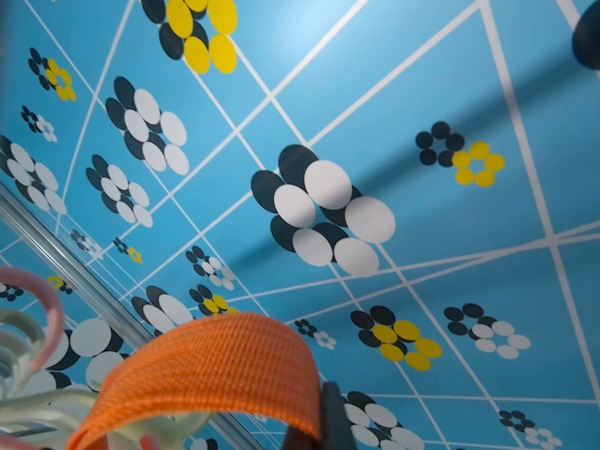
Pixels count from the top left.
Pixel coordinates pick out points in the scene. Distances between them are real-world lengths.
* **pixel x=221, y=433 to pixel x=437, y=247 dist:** 788mm
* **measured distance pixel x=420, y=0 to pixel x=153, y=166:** 375mm
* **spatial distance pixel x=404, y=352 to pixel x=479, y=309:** 126mm
